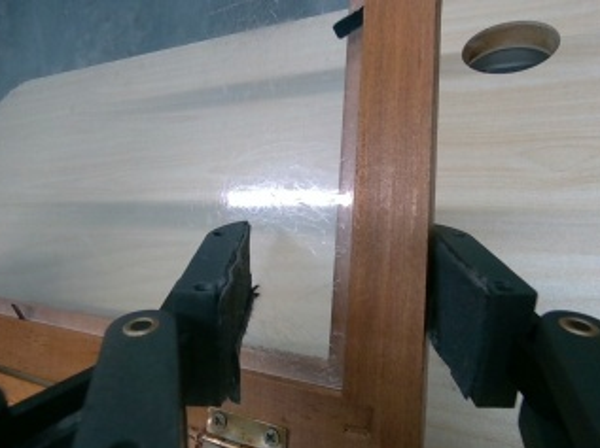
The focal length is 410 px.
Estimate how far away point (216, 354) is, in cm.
7.5
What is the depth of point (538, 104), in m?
0.200
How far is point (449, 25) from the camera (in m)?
0.264
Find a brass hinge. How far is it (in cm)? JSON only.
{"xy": [235, 433], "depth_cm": 8.8}
